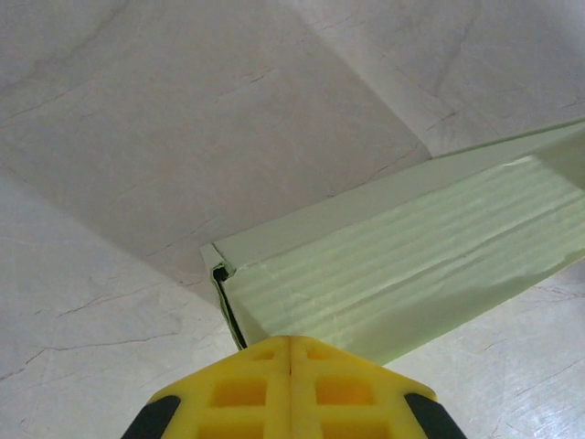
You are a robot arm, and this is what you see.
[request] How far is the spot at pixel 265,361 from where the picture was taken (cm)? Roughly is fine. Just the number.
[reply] 8
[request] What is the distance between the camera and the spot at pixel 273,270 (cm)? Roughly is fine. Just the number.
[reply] 10
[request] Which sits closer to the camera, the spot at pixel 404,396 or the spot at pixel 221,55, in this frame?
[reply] spot at pixel 404,396
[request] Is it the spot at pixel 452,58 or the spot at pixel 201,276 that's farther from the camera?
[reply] spot at pixel 452,58
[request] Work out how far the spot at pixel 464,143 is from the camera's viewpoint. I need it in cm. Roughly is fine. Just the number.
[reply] 23
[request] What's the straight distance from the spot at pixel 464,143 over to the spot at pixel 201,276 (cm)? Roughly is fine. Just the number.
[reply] 18
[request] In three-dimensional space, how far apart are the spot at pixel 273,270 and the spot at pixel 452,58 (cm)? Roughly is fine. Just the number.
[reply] 21
